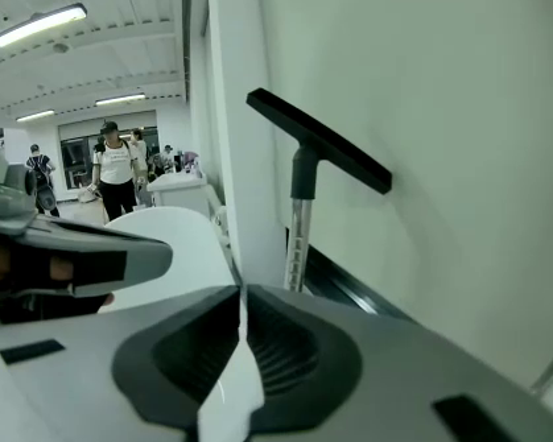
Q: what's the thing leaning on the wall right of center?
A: It's a vacuum wand with a flat black floor nozzle on its upper end.
Q: what depth is the nozzle @ (321, 141) at
A: It's roughly 28.0 centimeters from the lens.
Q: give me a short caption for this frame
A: Gripper view of a white-walled workspace
Q: What's the depth to the spot at (236, 7)?
A: 47.0 centimeters.
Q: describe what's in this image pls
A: A wrist or gripper camera looks past its gripper at a black-headed metal tube against a pale wall, with people standing in a bright room on the left.
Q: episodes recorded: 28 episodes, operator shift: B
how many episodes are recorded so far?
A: 28 episodes
